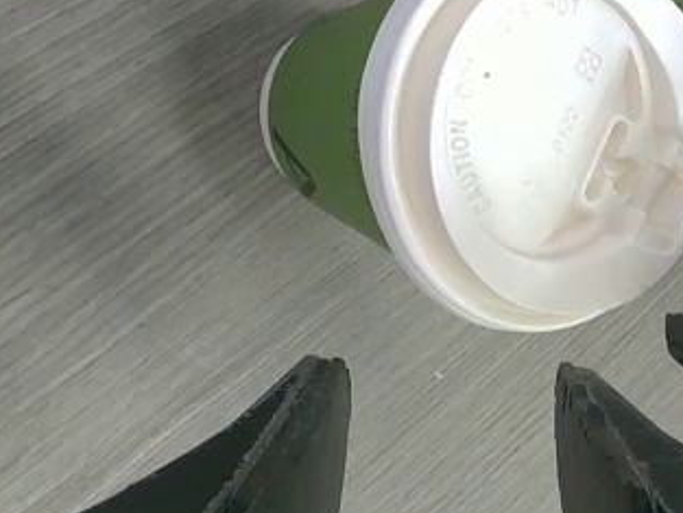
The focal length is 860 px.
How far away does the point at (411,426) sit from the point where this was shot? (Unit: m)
0.324
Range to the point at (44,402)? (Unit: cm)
26.6
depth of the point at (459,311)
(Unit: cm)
18.1
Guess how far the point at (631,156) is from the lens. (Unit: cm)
18.6
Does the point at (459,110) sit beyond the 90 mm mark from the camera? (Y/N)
Y
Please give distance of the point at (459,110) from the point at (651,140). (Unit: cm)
5.0
